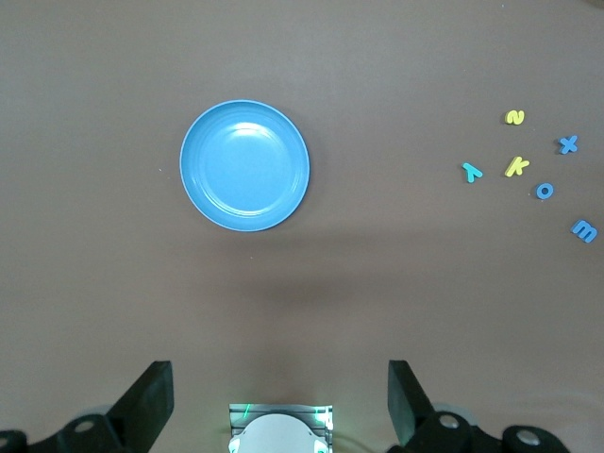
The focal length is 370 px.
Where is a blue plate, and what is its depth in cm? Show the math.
Location: (243, 155)
Edges: (244, 100), (244, 230)
Apparent span = 230 - 100 = 130 px
Physical span: about 19.6 cm
Depth = focal length * physical span / apparent span = 370 * 19.6 / 130 = 55.8 cm
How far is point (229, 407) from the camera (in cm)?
68.3
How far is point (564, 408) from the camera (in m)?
0.664
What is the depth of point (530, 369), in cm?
64.7
